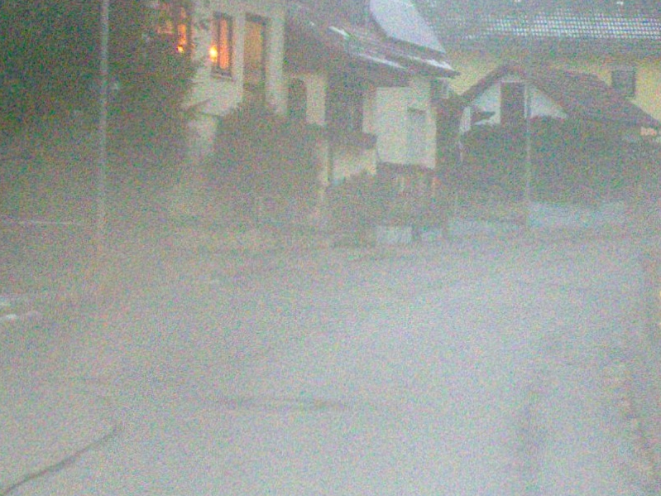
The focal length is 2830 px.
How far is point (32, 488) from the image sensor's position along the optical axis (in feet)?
44.4

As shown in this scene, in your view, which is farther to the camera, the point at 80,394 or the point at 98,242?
the point at 98,242

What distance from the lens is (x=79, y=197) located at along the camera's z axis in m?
44.0

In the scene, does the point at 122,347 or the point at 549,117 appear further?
the point at 549,117

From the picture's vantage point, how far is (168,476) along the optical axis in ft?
45.5

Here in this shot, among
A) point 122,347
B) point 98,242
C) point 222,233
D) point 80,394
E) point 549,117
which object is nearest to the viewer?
point 80,394

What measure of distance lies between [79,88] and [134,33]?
2.09 metres

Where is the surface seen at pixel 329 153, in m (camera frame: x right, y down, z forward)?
(-0.02, -1.91, 57.70)

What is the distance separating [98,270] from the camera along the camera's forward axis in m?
42.0

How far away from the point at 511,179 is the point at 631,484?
6050 centimetres

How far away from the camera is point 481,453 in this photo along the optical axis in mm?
15893

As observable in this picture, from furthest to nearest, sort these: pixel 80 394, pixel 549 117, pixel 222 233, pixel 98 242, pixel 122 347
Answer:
1. pixel 549 117
2. pixel 222 233
3. pixel 98 242
4. pixel 122 347
5. pixel 80 394

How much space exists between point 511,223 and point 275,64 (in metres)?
10.3

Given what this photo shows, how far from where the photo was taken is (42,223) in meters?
42.4

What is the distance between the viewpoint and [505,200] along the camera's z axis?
7424 centimetres

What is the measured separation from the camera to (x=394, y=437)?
16420 mm

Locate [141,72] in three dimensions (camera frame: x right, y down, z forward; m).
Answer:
(-2.98, -2.74, 44.57)

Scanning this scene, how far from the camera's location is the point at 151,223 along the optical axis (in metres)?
44.7

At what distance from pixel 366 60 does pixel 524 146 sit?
12.4 m

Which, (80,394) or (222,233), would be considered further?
(222,233)

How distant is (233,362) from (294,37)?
39.5 meters

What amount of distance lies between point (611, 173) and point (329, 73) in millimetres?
18296

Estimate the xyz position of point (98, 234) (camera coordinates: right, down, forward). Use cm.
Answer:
(-345, -19, 4214)
